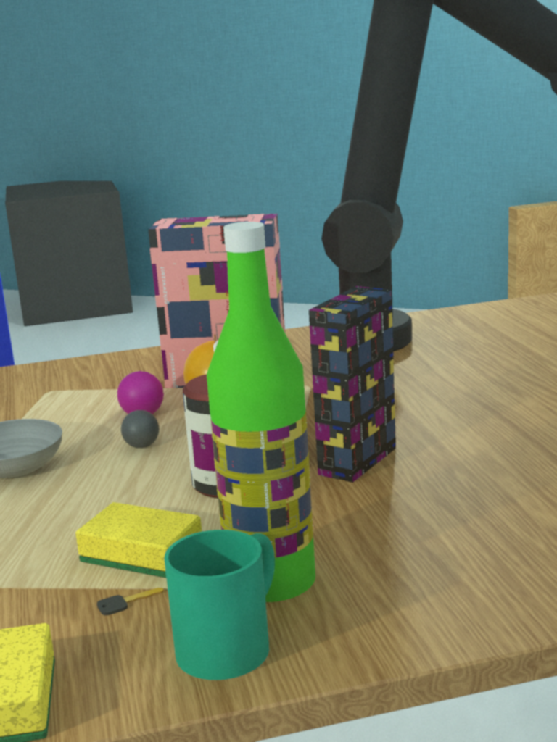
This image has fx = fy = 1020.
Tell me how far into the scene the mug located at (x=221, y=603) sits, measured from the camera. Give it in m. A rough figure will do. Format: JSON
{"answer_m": 0.7}
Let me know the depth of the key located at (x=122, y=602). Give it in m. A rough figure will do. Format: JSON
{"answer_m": 0.8}
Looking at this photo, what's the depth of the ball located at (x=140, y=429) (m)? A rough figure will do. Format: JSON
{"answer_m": 1.1}
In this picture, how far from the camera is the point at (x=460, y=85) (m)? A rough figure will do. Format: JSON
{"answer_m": 3.7}
